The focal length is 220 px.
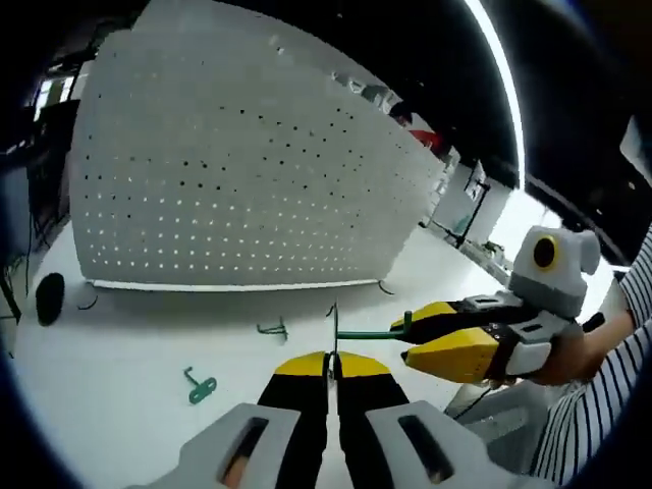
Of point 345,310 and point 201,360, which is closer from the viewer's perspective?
point 201,360

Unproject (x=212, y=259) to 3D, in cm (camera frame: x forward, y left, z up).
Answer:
(30.5, 18.1, -1.2)

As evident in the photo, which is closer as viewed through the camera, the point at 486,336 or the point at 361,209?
the point at 486,336

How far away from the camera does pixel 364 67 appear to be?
7.617ft

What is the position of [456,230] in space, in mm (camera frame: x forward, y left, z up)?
(1904, -1309, 210)

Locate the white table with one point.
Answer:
(121, 409)

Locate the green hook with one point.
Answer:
(368, 334)

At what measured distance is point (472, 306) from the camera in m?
0.125

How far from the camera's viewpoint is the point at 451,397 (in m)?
0.289

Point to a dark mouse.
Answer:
(49, 296)

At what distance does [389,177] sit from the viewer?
0.395 m

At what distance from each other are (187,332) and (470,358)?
321 millimetres

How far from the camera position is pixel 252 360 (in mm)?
258

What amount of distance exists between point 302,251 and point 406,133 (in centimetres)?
30.3

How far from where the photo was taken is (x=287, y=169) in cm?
28.9

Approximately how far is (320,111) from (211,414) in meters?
0.409

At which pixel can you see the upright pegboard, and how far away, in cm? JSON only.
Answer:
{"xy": [234, 173], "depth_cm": 25.3}

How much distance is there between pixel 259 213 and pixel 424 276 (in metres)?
0.698

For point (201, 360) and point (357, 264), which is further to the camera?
point (357, 264)

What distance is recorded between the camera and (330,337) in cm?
35.3

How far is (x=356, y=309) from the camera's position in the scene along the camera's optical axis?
0.453 metres
